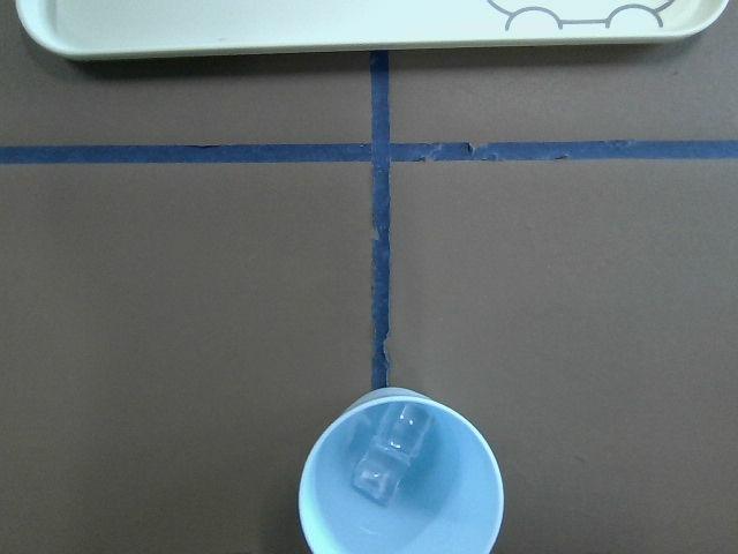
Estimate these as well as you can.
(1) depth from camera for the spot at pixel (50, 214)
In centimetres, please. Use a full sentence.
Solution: From the viewpoint of this photo, the spot at pixel (50, 214) is 28.9 cm away.
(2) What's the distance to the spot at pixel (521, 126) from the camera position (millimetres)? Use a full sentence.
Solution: The distance from the camera to the spot at pixel (521, 126) is 288 mm.
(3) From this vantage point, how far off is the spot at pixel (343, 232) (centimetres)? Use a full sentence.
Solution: Seen from the camera, the spot at pixel (343, 232) lies at a depth of 28.7 cm.
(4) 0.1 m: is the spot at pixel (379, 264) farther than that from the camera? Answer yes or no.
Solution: Yes
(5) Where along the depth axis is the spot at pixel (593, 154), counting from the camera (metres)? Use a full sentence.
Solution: The spot at pixel (593, 154) appears at a camera distance of 0.287 m.
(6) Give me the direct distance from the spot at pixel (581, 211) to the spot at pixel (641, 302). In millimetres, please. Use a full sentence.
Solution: The real-world distance between the spot at pixel (581, 211) and the spot at pixel (641, 302) is approximately 58 mm.
